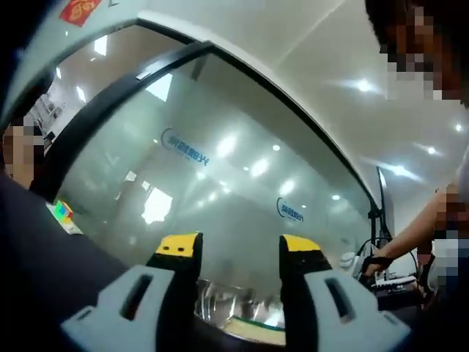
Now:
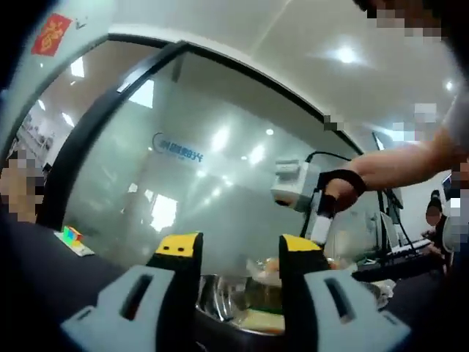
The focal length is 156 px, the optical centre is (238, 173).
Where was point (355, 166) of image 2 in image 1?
moved
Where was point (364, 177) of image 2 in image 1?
moved
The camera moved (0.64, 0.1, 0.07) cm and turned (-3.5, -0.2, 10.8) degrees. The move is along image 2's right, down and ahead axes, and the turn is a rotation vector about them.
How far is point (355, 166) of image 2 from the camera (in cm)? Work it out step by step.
Same point in image 1: it moved, so can't triangulate
Depth by eye ≈ 19.6 cm
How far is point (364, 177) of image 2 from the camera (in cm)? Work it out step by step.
Same point in image 1: it moved, so can't triangulate
Depth by eye ≈ 18.0 cm
